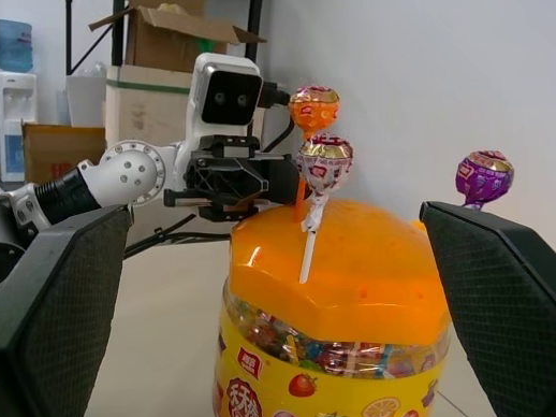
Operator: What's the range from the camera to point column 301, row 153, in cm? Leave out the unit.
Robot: 19.8
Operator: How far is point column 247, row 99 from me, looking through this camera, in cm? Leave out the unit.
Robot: 30.2
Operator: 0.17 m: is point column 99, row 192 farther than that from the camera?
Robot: Yes.
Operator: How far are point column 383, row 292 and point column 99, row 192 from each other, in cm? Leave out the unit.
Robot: 23.9
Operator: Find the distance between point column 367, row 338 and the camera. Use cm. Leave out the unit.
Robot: 21.3
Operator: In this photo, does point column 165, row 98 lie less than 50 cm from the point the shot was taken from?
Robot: No.
